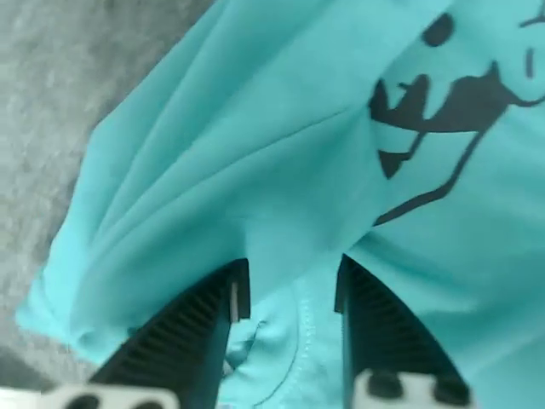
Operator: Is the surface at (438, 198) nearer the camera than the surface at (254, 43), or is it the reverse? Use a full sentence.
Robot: Of the surface at (438, 198) and the surface at (254, 43), the one in front from the camera's view is the surface at (254, 43).
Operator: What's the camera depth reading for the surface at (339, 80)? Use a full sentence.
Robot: From the viewpoint of this photo, the surface at (339, 80) is 4.8 inches away.
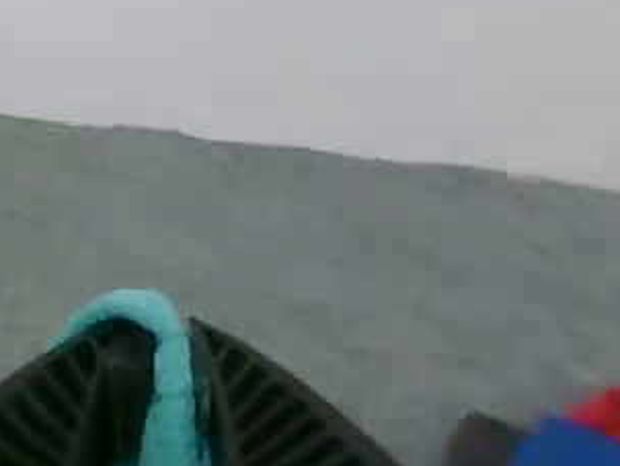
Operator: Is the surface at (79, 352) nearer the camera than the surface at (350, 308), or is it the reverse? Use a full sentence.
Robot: Of the surface at (79, 352) and the surface at (350, 308), the one in front from the camera's view is the surface at (79, 352).
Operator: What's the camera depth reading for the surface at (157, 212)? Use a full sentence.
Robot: From the viewpoint of this photo, the surface at (157, 212) is 19.4 inches away.
